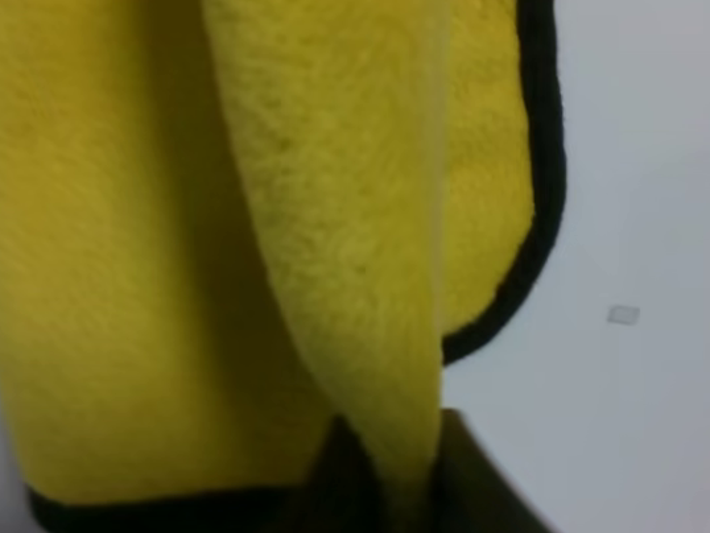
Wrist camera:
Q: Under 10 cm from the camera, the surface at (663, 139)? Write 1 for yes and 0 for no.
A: 0
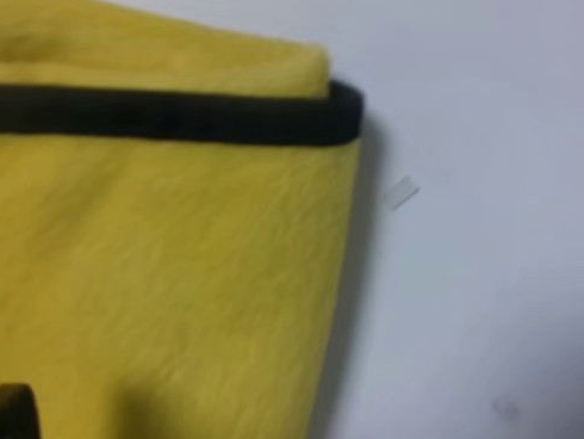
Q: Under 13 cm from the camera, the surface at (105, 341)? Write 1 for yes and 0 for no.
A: 0
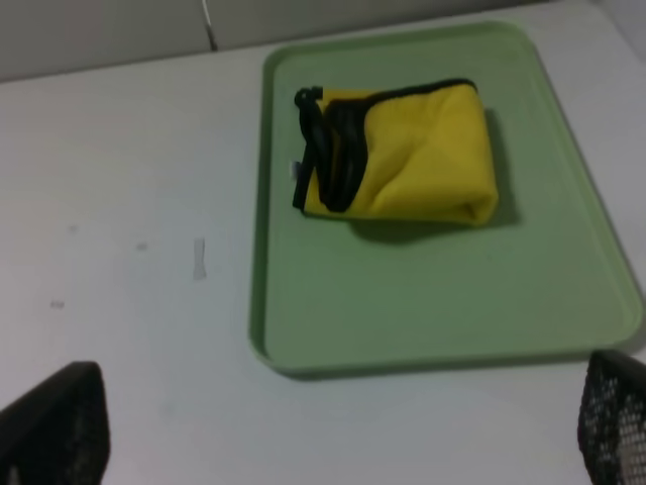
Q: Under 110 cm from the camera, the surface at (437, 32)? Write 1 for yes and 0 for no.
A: 1
